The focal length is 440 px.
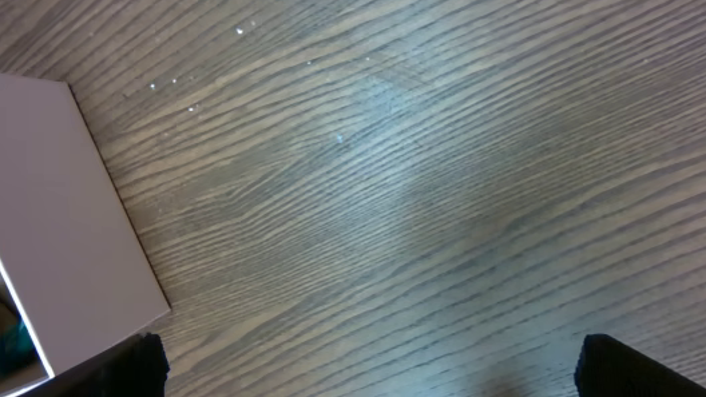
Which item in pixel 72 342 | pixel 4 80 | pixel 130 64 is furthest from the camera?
pixel 130 64

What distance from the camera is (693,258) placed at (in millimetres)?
253

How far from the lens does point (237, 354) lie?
12.82 inches

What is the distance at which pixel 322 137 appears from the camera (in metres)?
0.290

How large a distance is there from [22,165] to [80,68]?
9.5 cm

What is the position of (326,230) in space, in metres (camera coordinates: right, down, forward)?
(-0.017, 0.022, 0.298)

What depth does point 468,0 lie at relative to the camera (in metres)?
0.260

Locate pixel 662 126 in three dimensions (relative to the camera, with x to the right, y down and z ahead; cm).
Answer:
(18.2, -4.2, 24.7)

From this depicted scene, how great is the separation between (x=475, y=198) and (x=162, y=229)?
22.6 cm

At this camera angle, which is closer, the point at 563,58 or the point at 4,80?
the point at 563,58

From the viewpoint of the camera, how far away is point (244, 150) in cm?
30.3

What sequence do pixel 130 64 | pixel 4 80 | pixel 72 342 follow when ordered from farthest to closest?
pixel 130 64
pixel 4 80
pixel 72 342

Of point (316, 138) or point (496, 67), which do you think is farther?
point (316, 138)

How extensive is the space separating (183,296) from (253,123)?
14.1cm

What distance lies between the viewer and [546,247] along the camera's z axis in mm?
270

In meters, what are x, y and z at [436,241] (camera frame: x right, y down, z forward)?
(0.055, 0.028, 0.284)

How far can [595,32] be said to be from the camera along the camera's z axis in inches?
9.77

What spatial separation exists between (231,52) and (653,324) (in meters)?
0.323

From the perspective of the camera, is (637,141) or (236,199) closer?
(637,141)

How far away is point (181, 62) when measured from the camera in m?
0.303

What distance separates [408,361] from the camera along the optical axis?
0.298 m

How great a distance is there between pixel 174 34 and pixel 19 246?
0.164 m

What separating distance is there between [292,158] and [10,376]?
28.7 centimetres
